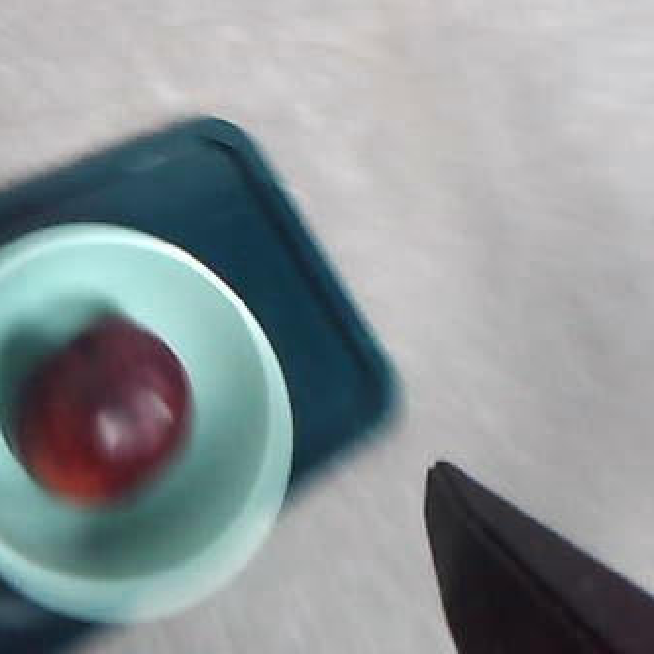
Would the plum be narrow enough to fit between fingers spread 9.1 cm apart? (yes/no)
Yes.
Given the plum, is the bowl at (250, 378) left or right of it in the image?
Right.
